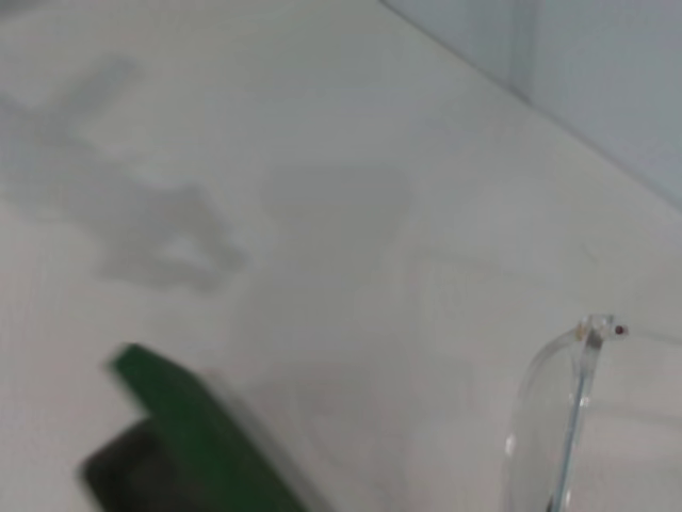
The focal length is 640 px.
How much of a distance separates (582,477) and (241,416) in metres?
0.179

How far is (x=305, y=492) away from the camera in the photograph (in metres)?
0.331

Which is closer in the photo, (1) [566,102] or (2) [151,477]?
(2) [151,477]

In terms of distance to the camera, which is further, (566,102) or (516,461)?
(566,102)

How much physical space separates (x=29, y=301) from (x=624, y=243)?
0.376 meters

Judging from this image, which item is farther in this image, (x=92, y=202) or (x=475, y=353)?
(x=92, y=202)

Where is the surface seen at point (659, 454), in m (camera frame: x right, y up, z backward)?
(0.153, -0.097, -0.321)

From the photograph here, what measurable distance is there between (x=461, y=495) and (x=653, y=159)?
23.0 centimetres

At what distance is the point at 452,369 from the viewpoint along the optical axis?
1.168 feet

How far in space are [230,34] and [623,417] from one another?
0.417m

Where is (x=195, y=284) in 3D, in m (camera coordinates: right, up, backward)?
(-0.097, -0.017, -0.412)

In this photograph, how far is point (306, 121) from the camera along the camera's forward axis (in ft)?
1.543

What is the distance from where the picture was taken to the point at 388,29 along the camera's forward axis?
1.730ft

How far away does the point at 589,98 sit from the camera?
41.3 centimetres

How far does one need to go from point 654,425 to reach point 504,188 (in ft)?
0.542

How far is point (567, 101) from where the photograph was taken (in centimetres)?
43.4

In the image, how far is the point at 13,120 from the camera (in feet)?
1.716

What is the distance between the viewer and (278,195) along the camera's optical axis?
17.12 inches

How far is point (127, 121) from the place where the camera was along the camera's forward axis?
19.58 inches

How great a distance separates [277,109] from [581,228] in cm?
23.2

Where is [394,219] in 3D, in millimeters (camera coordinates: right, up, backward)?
(30, 25, -412)
